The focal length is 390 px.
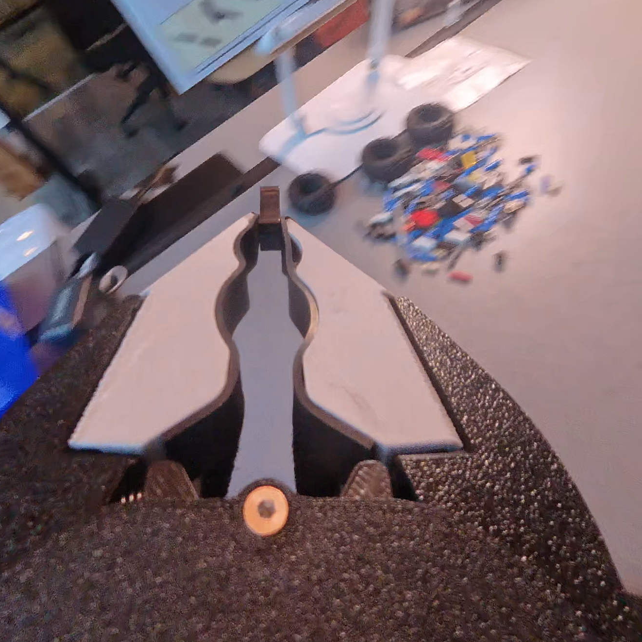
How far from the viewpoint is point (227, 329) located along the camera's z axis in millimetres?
90

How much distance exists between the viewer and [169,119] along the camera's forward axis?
2.059 m

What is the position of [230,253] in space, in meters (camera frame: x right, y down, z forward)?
(-0.026, -0.020, 0.108)

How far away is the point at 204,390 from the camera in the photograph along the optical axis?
74mm

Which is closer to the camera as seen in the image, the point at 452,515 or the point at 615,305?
the point at 452,515

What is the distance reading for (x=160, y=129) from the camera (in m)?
2.044

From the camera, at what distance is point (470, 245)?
0.351m

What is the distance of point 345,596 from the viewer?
0.050 metres

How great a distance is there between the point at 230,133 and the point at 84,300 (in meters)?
0.336

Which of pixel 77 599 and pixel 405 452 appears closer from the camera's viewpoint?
pixel 77 599

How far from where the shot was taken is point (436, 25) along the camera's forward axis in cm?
53.4

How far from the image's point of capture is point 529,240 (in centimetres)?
33.9

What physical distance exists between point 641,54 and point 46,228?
132.1 cm

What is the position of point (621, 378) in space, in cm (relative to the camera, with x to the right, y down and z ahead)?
(18.6, 3.2, 27.9)

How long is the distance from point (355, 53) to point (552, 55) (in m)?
0.265

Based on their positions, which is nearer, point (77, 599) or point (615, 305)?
point (77, 599)

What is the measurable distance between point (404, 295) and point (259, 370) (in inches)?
5.59
